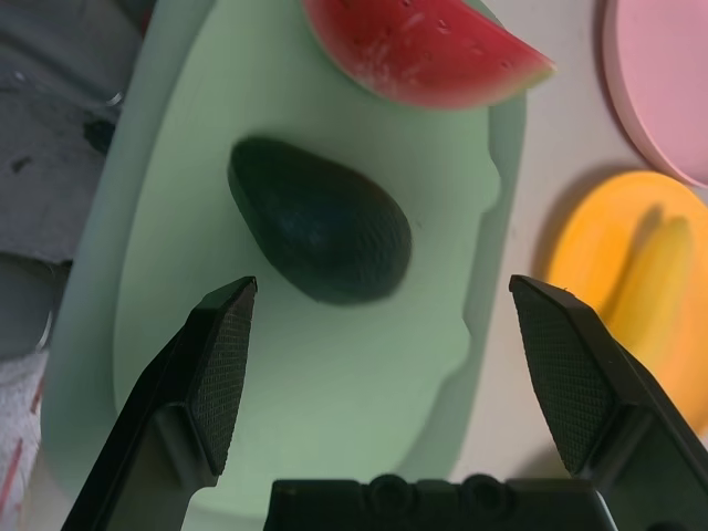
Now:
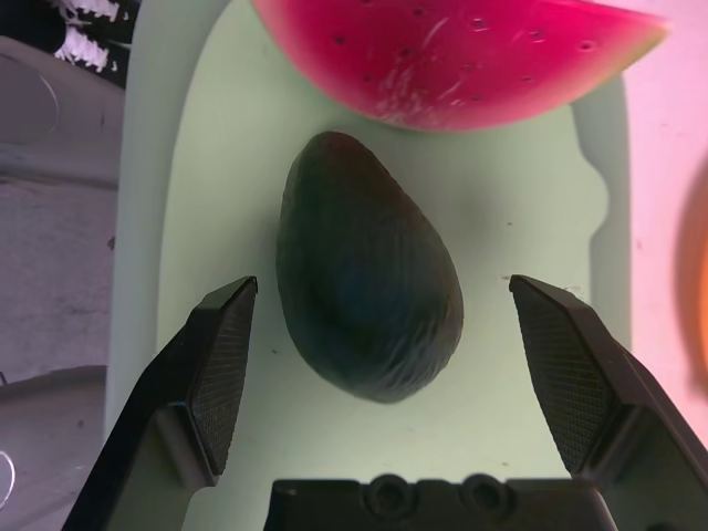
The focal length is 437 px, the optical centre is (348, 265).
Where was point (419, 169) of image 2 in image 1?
[374, 128]
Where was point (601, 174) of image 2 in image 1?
[498, 171]
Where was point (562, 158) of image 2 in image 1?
[475, 152]
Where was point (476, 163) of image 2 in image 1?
[415, 135]
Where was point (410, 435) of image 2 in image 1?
[322, 325]
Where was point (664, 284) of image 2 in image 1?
[523, 262]
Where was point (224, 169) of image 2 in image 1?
[225, 79]
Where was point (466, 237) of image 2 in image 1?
[396, 187]
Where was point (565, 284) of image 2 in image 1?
[458, 242]
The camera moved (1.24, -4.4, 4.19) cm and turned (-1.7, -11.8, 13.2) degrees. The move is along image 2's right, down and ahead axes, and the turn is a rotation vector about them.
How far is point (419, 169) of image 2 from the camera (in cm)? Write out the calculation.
Same point in image 1: (374, 128)
Lens distortion: small
Without the rotation = (374, 128) rotated by (1.7, 11.8, -13.2) degrees = (431, 97)
Parallax in y = 97 - 169 = -72 px
Pixels from centre = 97 - 265 = -168 px
Depth = (focal length · move down - pixels from centre · move ahead) / parallax = (437 · (-4.4) - (-168) · 4.19) / (-72) = (-1922.8 - (-703.92)) / (-72) = -1218.88 / (-72) = 16.9 cm
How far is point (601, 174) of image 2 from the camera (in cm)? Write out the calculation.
Same point in image 1: (498, 171)
Lens distortion: small
Without the rotation = (498, 171) rotated by (1.7, 11.8, -13.2) degrees = (578, 102)
Parallax in y = 102 - 174 = -72 px
Pixels from centre = 102 - 265 = -163 px
Depth = (focal length · move down - pixels from centre · move ahead) / parallax = (437 · (-4.4) - (-163) · 4.19) / (-72) = (-1922.8 - (-682.97)) / (-72) = -1239.83 / (-72) = 17.2 cm
